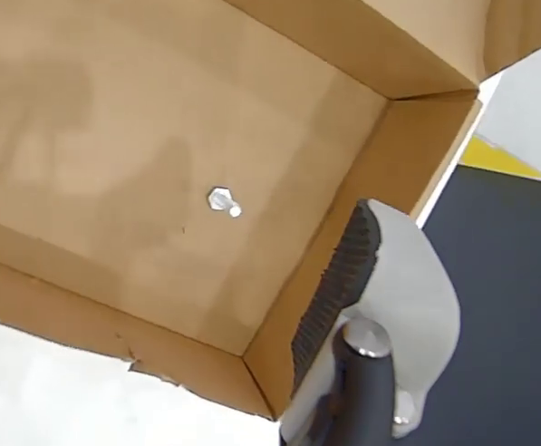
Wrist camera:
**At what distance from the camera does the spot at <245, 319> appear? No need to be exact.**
Roughly 31 cm.

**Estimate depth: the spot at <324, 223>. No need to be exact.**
Roughly 31 cm.

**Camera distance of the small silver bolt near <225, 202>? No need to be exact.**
Roughly 28 cm.

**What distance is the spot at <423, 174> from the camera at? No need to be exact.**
Roughly 26 cm.

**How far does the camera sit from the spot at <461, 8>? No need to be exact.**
Roughly 25 cm.

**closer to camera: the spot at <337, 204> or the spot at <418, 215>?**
The spot at <418, 215>.

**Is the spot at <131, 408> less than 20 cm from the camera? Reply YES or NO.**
NO.

